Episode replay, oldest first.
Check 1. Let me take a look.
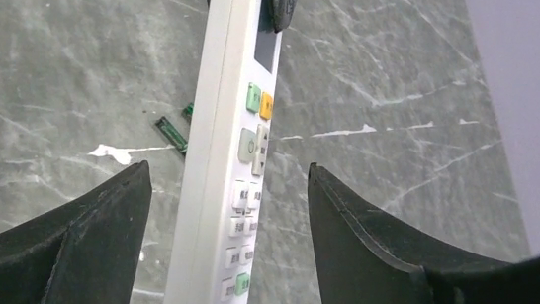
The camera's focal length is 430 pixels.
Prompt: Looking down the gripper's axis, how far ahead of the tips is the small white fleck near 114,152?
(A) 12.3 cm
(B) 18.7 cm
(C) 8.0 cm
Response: (A)

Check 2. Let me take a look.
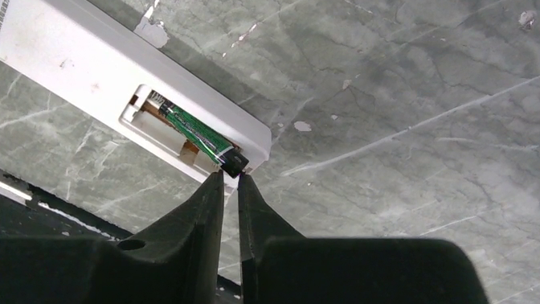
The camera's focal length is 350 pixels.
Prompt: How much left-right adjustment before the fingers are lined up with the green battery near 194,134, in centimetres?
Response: Left by 1.5 cm

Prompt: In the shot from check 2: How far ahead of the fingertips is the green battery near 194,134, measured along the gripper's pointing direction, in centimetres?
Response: 1.2 cm

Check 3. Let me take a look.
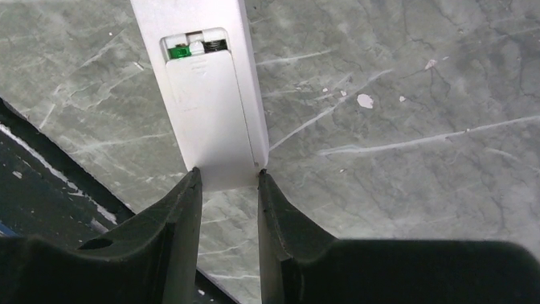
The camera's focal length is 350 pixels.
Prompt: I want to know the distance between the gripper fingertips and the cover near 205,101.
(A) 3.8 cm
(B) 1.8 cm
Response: (A)

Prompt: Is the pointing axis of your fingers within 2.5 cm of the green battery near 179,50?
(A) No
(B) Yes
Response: (A)

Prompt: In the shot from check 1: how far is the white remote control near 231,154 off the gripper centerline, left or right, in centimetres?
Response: Right by 0.2 cm

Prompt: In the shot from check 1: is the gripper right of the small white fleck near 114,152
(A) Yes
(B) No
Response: (A)

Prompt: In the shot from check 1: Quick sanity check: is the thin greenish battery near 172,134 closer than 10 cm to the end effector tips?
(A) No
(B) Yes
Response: (A)

